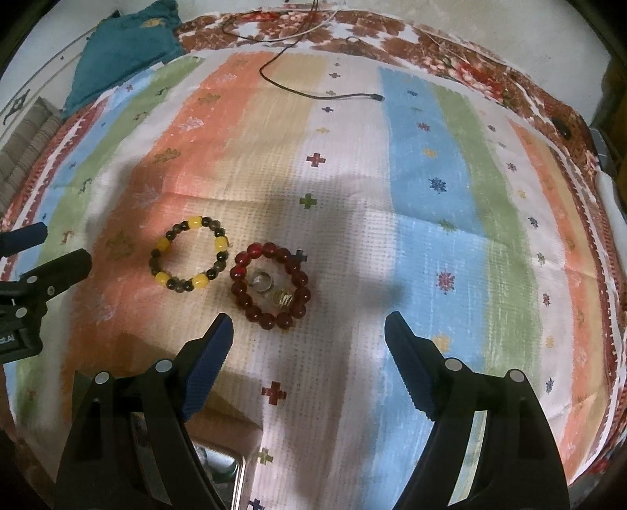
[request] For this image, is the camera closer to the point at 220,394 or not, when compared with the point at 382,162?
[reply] Yes
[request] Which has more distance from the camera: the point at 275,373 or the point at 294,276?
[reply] The point at 294,276
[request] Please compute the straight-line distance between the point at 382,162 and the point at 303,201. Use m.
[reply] About 0.108 m
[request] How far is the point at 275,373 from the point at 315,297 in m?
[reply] About 0.069 m
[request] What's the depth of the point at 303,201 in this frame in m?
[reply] About 0.228 m
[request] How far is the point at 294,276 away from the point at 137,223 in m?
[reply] About 0.185 m
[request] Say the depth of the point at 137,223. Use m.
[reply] About 0.211 m
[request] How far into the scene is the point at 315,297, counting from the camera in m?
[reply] About 0.194 m
